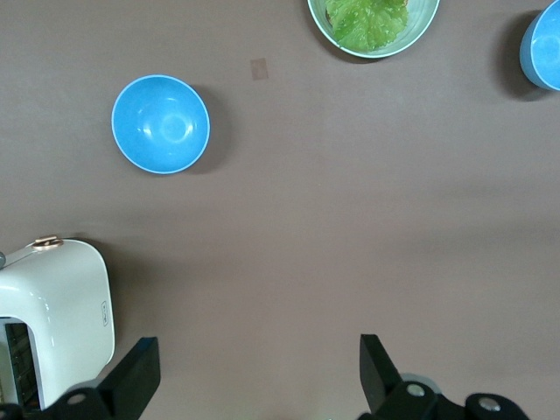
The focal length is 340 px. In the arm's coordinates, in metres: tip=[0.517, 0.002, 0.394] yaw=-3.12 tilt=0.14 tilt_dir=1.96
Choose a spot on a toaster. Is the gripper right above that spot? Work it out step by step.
Toaster: at (52, 315)
Going straight down, the gripper lands at: (263, 198)
Gap right in the picture ≈ -0.265 m
Gap up in the picture ≈ -0.112 m
Picture right, in the arm's axes = (cos(yaw), sin(yaw)) = (cos(-3.12), sin(-3.12)) = (-1.000, -0.022)
Picture up, in the arm's axes = (-sin(yaw), cos(yaw)) = (0.022, -1.000)
Move = gap right × picture right + gap up × picture up = -0.265 × (-1.000, -0.022) + (-0.112) × (0.022, -1.000) = (0.263, 0.118) m
Goal = tip + move = (0.517, 0.002) + (0.263, 0.118) = (0.780, 0.120) m
Distance to move = √(0.263² + 0.118²) = 0.288 m
Lined up (within 0.02 m)? 0.288 ≥ 0.02, so no
